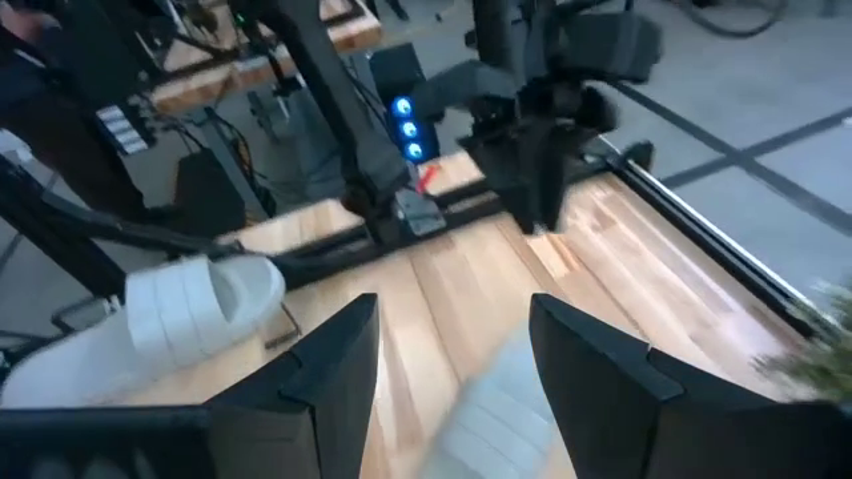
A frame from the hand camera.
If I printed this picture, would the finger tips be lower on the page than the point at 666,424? no
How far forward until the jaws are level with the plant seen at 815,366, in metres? about 0.16 metres
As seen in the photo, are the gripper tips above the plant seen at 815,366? yes
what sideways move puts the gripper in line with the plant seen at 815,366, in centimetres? right: 27 centimetres
